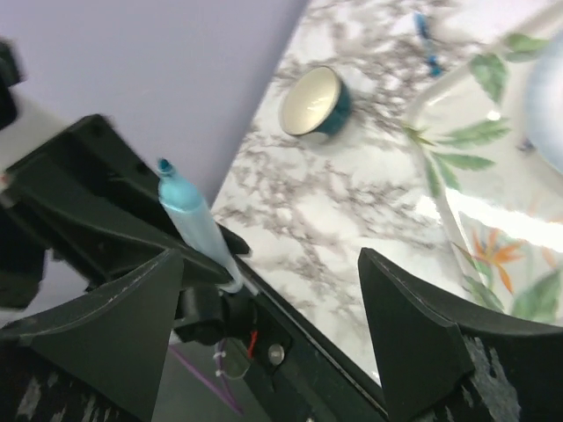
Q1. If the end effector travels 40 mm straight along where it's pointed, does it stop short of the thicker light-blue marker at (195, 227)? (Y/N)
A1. N.

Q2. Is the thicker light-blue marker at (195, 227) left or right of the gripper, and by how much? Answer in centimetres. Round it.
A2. Left: 4 cm.

